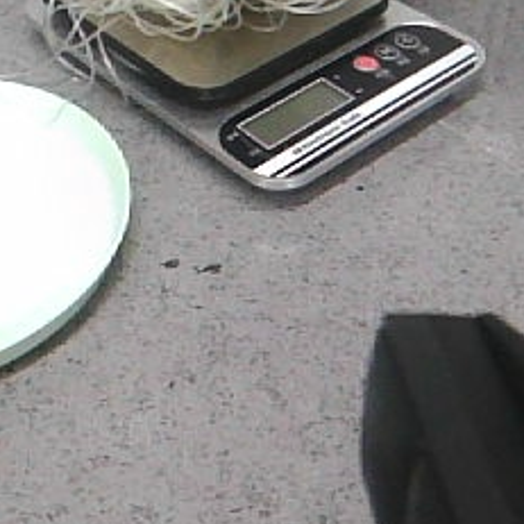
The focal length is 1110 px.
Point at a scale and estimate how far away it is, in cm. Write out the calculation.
Position in the image: (282, 103)
Edges: (154, 115), (482, 53)
Span in pixels = sqrt((482 - 154)^2 + (115 - 53)^2) = 334 px
True span: about 16.0 cm
Depth = focal length * true span / span in pixels = 1110 * 16.0 / 334 = 53.2 cm
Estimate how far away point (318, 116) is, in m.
0.494
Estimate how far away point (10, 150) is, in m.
0.506
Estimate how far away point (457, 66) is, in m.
0.523
